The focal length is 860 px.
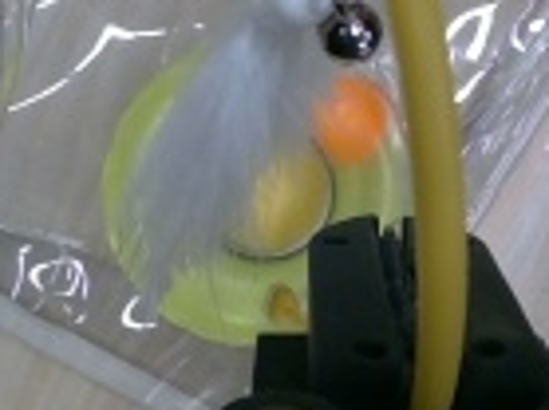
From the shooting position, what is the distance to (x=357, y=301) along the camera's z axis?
0.099 metres

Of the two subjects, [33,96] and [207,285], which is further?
[33,96]

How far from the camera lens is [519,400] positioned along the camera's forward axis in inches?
3.18

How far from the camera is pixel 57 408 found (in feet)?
0.961

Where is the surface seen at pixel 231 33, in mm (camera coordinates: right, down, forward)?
(-14, -56, 284)

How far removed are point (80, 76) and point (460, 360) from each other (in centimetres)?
22.8

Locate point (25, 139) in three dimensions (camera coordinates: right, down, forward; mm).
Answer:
(-81, -21, 287)

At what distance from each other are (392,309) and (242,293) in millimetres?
166

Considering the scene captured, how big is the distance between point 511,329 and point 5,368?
23.7cm

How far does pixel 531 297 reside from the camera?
298 millimetres

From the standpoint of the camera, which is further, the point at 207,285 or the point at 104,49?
the point at 104,49

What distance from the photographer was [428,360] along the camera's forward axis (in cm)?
8.2

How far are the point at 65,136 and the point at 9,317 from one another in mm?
63

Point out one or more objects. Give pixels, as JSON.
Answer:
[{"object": "orange ball", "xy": [349, 116]}, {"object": "white feather", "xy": [215, 139]}, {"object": "curved yellow rod", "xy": [436, 151]}, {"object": "small bell", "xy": [349, 29]}]

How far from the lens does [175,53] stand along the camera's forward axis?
0.288 metres

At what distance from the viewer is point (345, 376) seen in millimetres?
84

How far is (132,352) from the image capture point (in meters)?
0.288
